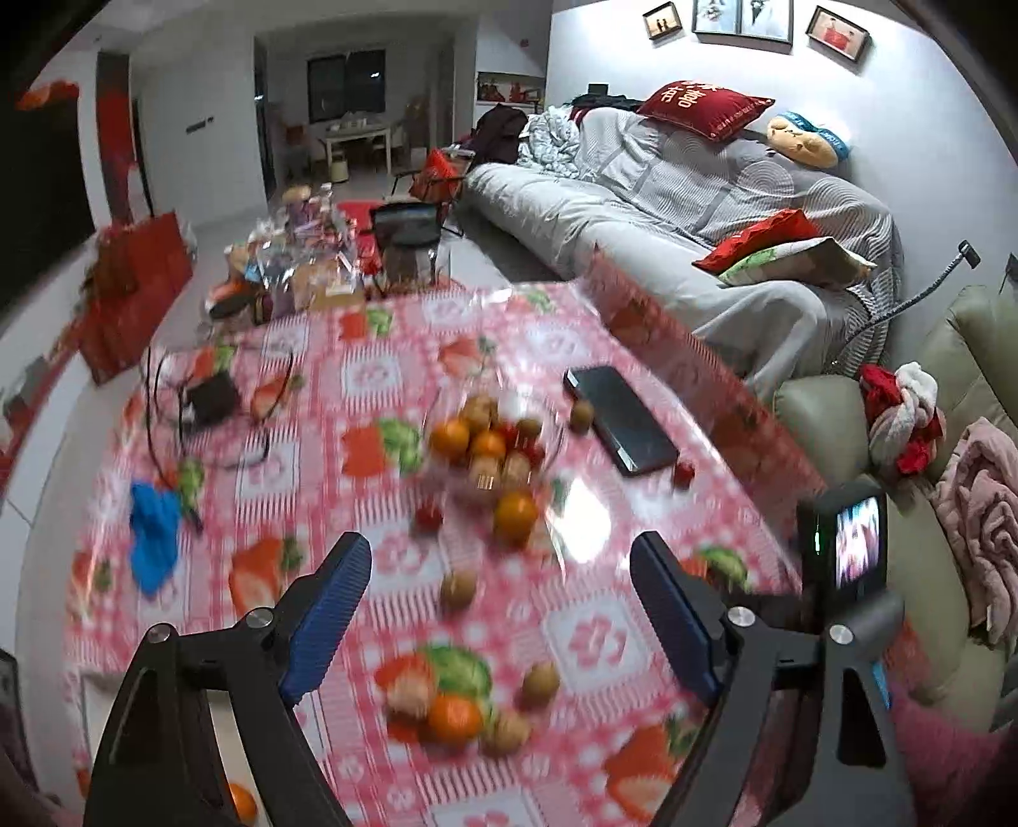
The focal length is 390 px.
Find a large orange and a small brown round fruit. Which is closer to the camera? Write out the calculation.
Large orange: pixel (517, 512), depth ≈ 30.4 cm
Small brown round fruit: pixel (457, 593), depth ≈ 26.5 cm
Comparison: 26.5 < 30.4
Closer: small brown round fruit
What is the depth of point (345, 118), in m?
3.735
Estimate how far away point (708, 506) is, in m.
0.345
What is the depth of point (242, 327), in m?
0.655
